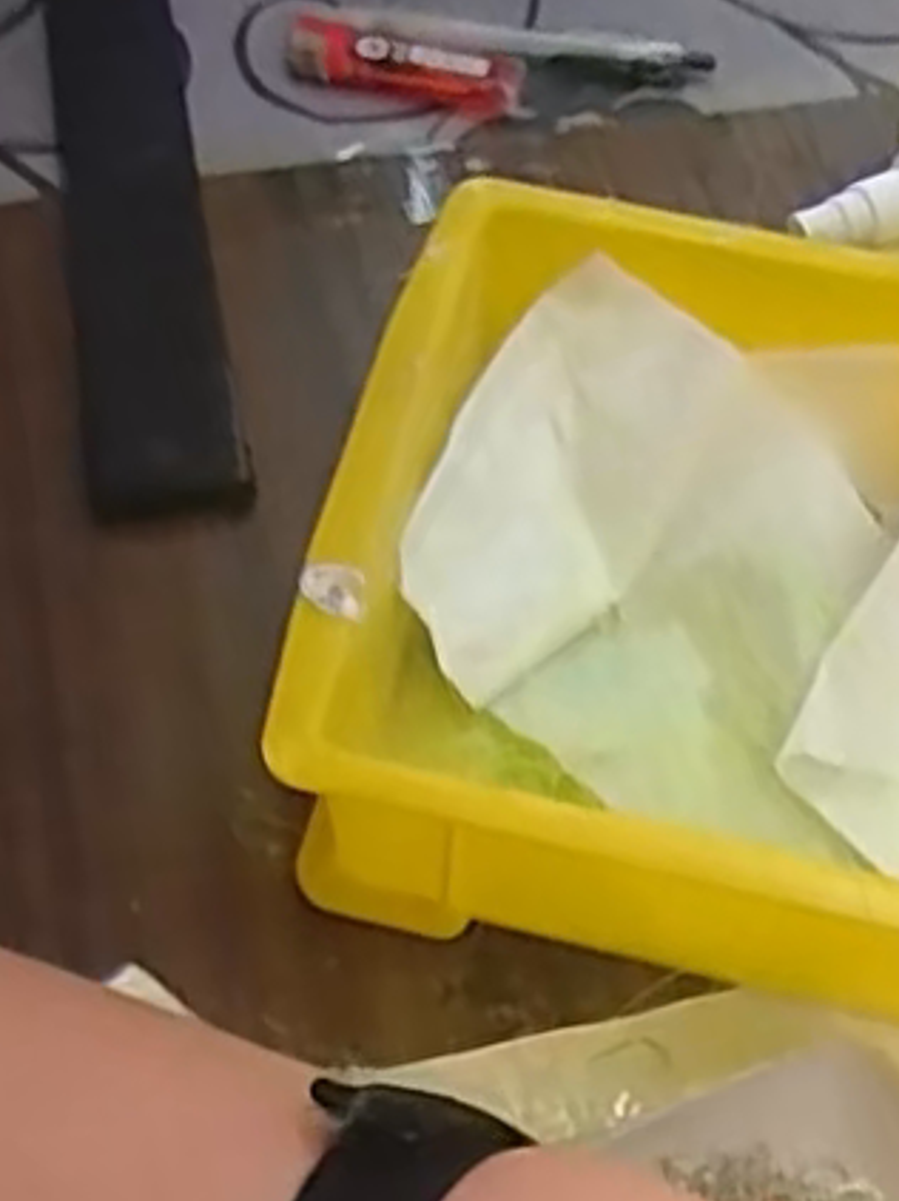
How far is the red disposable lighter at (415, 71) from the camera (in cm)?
53.3
